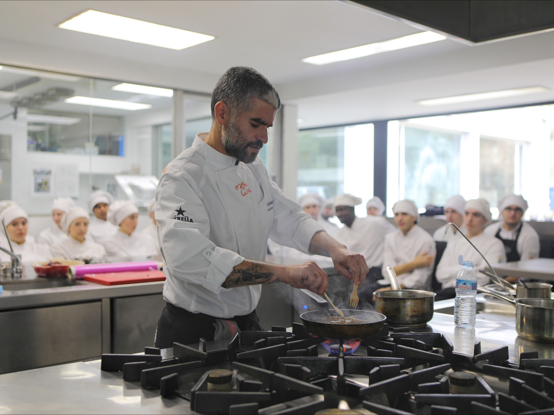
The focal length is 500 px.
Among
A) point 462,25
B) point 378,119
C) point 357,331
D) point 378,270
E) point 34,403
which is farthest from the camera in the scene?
point 378,119

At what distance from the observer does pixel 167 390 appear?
939 millimetres

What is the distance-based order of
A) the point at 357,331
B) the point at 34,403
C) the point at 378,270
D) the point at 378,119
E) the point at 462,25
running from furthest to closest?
the point at 378,119
the point at 378,270
the point at 462,25
the point at 357,331
the point at 34,403

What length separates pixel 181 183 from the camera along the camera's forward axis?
1.45 meters

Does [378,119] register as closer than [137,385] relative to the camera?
No

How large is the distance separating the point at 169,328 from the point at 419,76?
4802 millimetres

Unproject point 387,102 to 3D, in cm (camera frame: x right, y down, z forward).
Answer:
(156, -148, 700)

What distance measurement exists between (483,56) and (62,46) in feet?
14.1

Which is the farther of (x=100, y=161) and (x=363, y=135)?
(x=363, y=135)

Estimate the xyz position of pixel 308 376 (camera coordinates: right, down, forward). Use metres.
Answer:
(0.06, 0.34, 0.99)

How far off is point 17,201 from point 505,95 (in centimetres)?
590

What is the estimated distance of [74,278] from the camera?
2.69 metres

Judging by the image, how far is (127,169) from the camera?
5924 mm

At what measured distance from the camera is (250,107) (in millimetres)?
1470

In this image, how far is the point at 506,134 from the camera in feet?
28.5

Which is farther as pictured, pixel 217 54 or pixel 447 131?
pixel 447 131

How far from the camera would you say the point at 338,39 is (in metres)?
4.80

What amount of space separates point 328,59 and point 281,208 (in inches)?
165

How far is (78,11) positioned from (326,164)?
610cm

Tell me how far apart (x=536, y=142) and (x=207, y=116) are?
5202mm

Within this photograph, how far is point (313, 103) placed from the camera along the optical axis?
714cm

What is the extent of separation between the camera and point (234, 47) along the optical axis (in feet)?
16.8

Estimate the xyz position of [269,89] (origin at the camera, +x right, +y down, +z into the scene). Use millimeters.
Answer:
(-23, -353, 1493)
